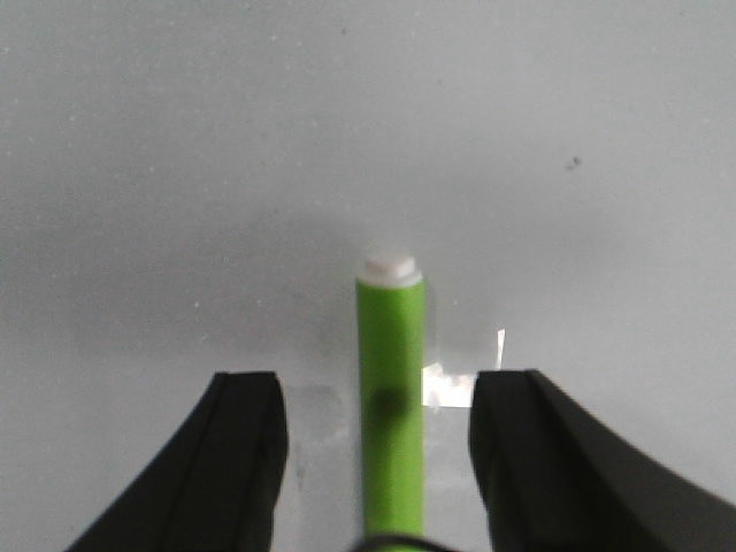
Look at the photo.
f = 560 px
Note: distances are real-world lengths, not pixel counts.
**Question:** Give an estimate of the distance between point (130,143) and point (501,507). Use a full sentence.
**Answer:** A straight line from point (130,143) to point (501,507) would be 110 millimetres long.

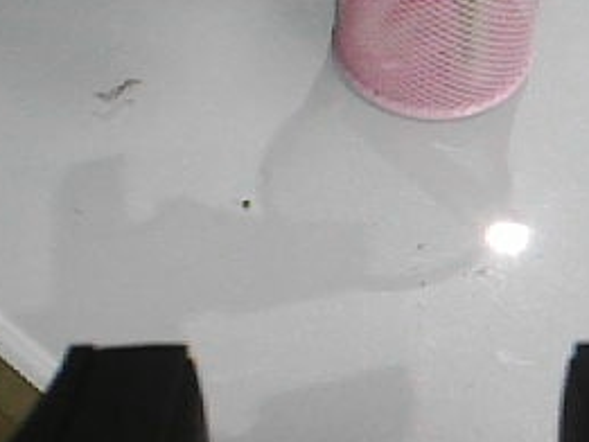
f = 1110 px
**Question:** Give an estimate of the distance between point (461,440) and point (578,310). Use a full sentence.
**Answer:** A straight line from point (461,440) to point (578,310) would be 64 millimetres long.

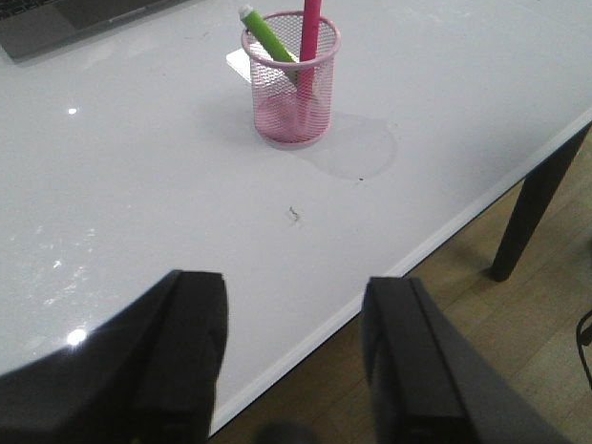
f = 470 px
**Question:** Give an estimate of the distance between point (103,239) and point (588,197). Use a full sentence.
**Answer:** A straight line from point (103,239) to point (588,197) would be 1436 millimetres long.

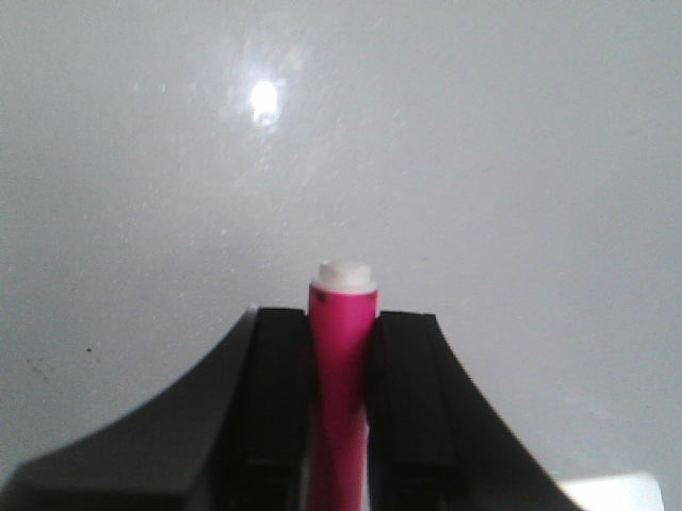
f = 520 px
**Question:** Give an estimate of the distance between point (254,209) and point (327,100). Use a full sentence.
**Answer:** A straight line from point (254,209) to point (327,100) would be 60 millimetres long.

